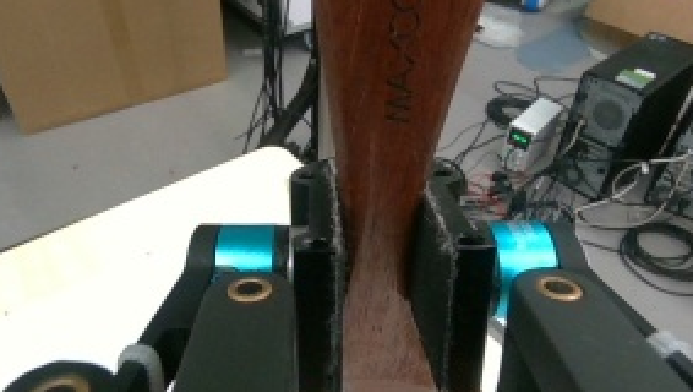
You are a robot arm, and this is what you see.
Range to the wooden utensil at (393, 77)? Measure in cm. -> 7.0 centimeters
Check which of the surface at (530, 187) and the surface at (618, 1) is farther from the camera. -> the surface at (618, 1)
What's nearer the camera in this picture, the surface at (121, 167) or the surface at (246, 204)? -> the surface at (246, 204)
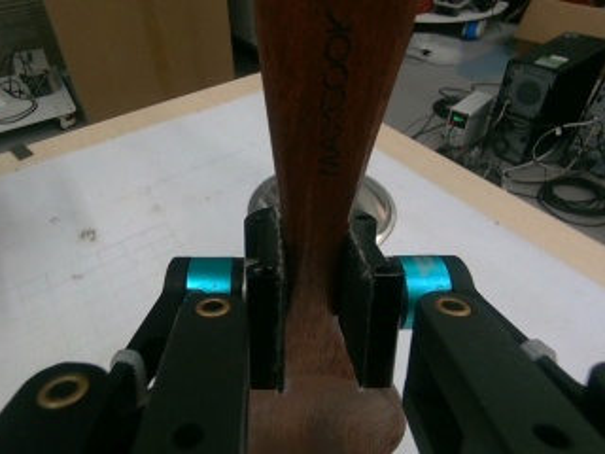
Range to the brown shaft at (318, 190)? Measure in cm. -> 7.8 centimeters
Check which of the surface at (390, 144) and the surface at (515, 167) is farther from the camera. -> the surface at (515, 167)
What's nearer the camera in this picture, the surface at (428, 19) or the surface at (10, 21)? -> the surface at (10, 21)
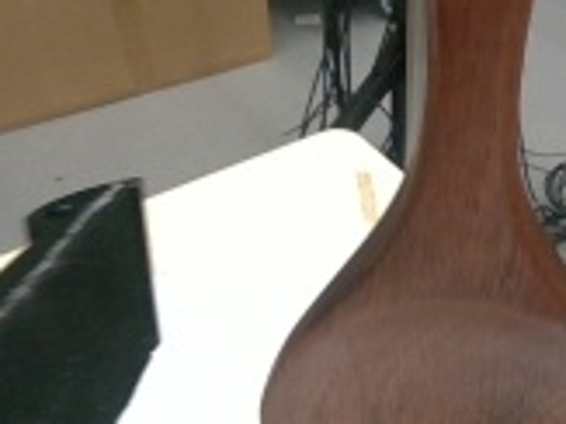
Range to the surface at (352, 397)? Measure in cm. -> 13.6 centimeters
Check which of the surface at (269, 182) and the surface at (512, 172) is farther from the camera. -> the surface at (269, 182)
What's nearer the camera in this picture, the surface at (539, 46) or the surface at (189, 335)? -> the surface at (189, 335)
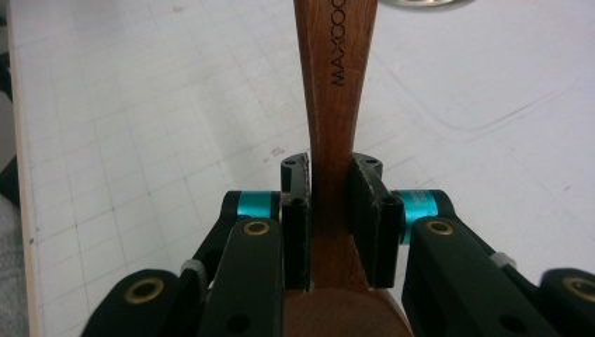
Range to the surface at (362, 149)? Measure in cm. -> 20.8 centimeters
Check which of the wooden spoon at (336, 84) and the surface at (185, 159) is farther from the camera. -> the surface at (185, 159)
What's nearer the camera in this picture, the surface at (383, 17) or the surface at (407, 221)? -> the surface at (407, 221)
